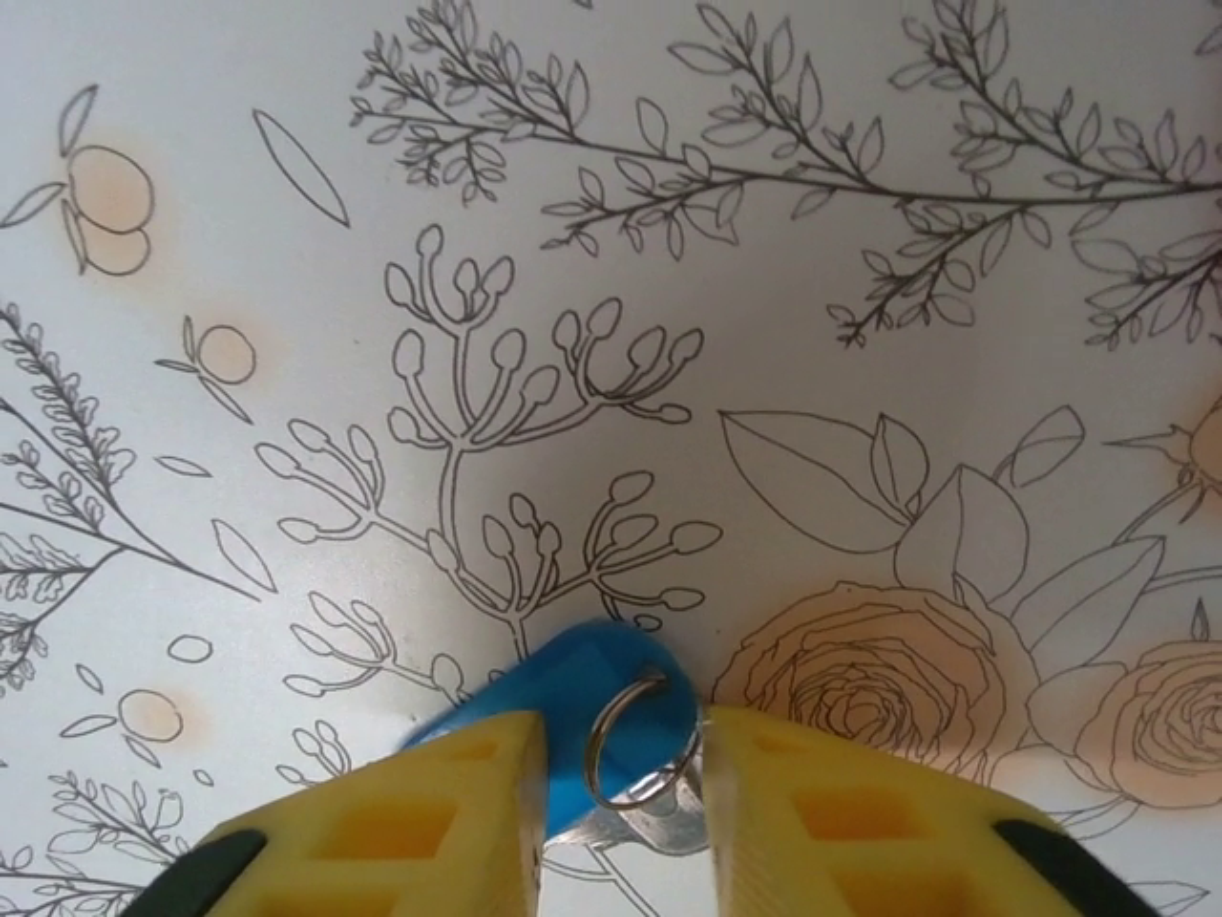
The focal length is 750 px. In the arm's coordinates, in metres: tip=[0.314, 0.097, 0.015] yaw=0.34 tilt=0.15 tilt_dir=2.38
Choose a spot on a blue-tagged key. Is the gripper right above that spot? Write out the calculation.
Blue-tagged key: pixel (573, 688)
Going straight down, the gripper lands at: (626, 737)
Gap right in the picture ≈ -0.006 m
Gap up in the picture ≈ 0.006 m
Picture right, in the arm's axes = (cos(yaw), sin(yaw)) = (cos(0.34), sin(0.34)) = (0.943, 0.333)
Picture up, in the arm's axes = (-sin(yaw), cos(yaw)) = (-0.333, 0.943)
Move = gap right × picture right + gap up × picture up = -0.006 × (0.943, 0.333) + 0.006 × (-0.333, 0.943) = (-0.008, 0.004) m
Goal = tip + move = (0.314, 0.097) + (-0.008, 0.004) = (0.306, 0.101) m
Distance to move = √((-0.008)² + 0.004²) = 0.009 m
Lined up (within 0.02 m)? 0.009 < 0.02, so yes
